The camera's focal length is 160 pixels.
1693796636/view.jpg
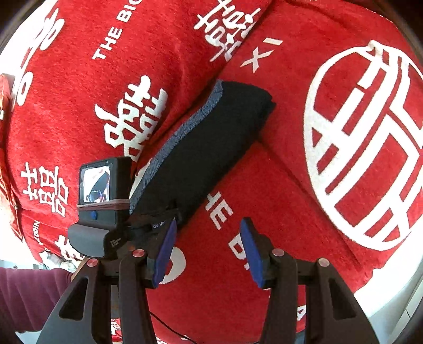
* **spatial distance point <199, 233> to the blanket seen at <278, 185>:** 15.0 centimeters
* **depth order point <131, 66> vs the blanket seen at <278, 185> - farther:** point <131, 66>
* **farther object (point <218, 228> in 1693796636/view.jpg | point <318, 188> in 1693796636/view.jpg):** point <218, 228> in 1693796636/view.jpg
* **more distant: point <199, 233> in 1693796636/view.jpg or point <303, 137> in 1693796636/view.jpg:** point <199, 233> in 1693796636/view.jpg
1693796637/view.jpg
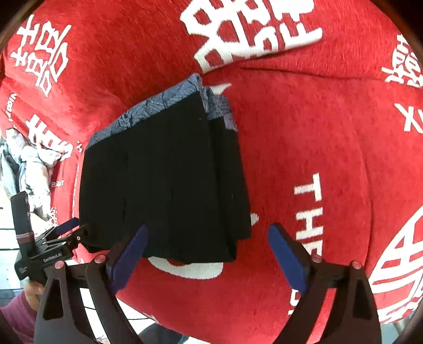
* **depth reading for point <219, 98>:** 17.4 centimeters
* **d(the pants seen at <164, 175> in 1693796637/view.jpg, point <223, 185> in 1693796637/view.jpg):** 5.8 centimeters
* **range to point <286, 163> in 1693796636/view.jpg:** 20.8 centimeters
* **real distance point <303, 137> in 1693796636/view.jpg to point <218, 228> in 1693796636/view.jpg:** 18.4 centimeters
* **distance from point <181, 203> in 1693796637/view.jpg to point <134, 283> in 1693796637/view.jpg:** 21.7 centimeters
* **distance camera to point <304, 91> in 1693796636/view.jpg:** 19.7 centimeters
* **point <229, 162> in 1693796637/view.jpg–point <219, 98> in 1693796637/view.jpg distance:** 8.2 centimeters
